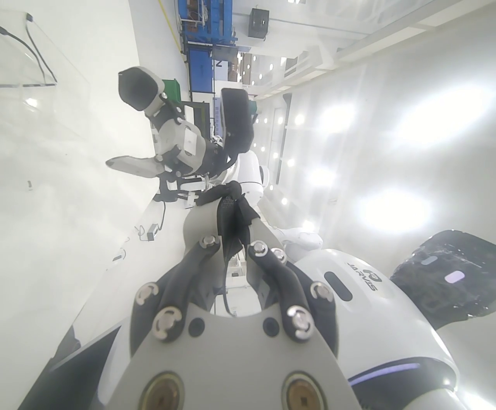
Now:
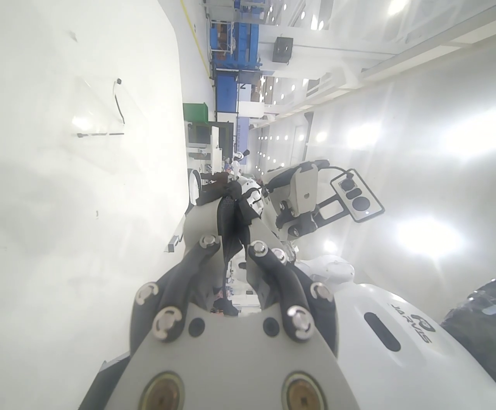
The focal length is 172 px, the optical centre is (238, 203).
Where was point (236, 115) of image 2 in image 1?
[213, 95]
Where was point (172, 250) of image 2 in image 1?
[151, 238]
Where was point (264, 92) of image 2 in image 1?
[242, 71]
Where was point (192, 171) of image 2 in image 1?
hidden
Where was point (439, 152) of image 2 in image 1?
[404, 133]
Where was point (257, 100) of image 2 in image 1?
[234, 79]
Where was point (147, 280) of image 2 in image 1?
[111, 260]
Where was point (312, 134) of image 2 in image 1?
[291, 116]
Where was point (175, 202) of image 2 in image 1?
[141, 181]
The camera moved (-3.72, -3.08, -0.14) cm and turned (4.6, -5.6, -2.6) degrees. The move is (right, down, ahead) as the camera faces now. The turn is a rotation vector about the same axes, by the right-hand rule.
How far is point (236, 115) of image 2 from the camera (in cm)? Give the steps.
In image 1: (213, 95)
Lens distortion: small
With the camera's turn undone = (213, 95) rotated by (-4.6, 5.6, 2.6) degrees = (235, 114)
Disparity in x = 235 - 236 = -1 px, too small to triangulate
Depth by eye ≈ 602.5 cm
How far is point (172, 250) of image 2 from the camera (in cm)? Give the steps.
In image 1: (151, 238)
Lens distortion: small
With the camera's turn undone = (151, 238) rotated by (-4.6, 5.6, 2.6) degrees = (168, 247)
Disparity in x = 168 - 172 = -4 px, too small to triangulate
Depth by eye ≈ 244.1 cm
